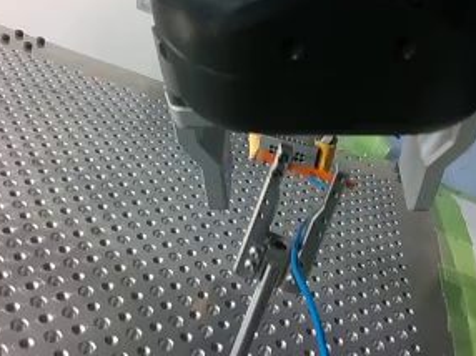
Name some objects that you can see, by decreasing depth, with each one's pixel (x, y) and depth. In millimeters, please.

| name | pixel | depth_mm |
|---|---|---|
| green tape | [363, 147] | 707 |
| metal post | [257, 308] | 233 |
| metal clamp holder | [263, 257] | 218 |

